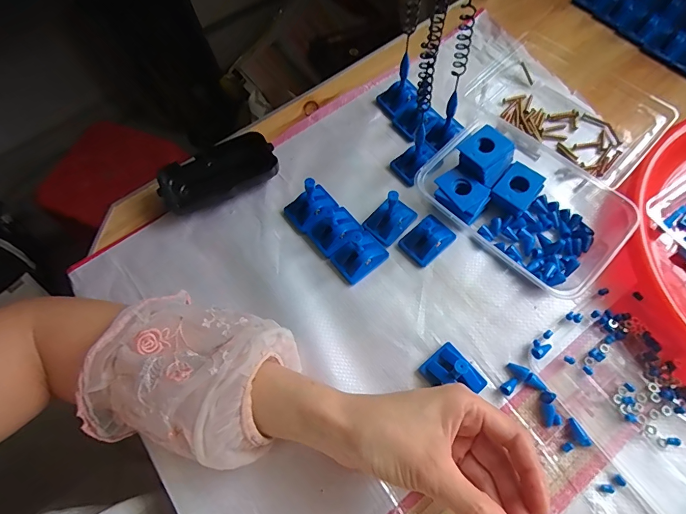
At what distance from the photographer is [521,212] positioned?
1.180 feet

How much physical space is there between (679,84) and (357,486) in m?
0.521

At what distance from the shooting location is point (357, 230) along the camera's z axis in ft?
1.213

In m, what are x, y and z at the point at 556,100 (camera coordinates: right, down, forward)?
(0.232, -0.170, 0.425)

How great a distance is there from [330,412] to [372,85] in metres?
0.357

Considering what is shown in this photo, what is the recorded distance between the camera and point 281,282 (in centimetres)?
35.6

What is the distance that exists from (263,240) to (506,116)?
287 mm

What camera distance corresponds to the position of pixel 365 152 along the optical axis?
0.413 meters

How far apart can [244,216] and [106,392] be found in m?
0.186

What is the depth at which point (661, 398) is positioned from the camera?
0.292 metres

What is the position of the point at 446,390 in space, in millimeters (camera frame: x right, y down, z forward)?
(69, 89, 264)

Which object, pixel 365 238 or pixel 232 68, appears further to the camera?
pixel 232 68

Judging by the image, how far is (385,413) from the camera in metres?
0.251

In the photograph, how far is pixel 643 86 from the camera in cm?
42.2

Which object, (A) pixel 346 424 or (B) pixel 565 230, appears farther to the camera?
(B) pixel 565 230

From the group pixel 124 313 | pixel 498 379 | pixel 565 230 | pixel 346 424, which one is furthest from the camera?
pixel 565 230

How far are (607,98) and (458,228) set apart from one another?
23.3 cm

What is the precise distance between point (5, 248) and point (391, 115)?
3.696 feet

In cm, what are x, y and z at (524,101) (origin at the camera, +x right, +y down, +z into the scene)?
(19.8, -17.0, 42.7)

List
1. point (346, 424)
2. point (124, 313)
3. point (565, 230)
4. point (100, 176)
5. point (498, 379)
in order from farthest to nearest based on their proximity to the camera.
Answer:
1. point (100, 176)
2. point (565, 230)
3. point (498, 379)
4. point (124, 313)
5. point (346, 424)

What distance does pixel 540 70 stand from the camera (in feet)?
1.453

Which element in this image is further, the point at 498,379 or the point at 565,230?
the point at 565,230

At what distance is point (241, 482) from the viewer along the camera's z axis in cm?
29.8
